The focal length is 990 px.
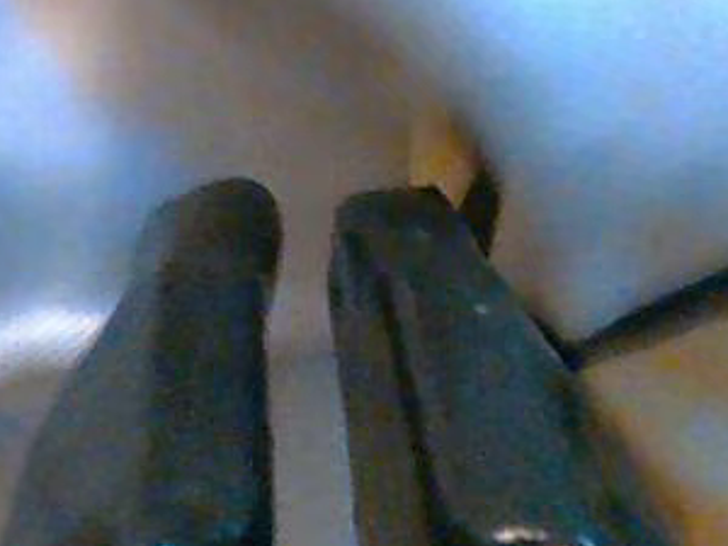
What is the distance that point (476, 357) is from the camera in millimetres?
70

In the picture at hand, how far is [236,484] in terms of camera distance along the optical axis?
61 millimetres

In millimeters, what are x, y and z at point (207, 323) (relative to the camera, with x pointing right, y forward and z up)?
(-11, 71, -4)

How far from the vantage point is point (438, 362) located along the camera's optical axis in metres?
0.069

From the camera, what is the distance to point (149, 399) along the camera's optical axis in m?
0.064

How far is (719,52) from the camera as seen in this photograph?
0.257 feet

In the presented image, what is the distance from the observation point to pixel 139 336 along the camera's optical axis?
7.0cm

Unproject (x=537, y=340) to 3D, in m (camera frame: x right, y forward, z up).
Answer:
(0.012, 0.074, -0.005)

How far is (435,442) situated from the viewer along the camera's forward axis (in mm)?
64

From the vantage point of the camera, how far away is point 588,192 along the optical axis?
0.288 ft

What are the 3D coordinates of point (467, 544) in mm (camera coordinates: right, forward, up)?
(6, 61, -16)

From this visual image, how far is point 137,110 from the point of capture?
0.112 metres
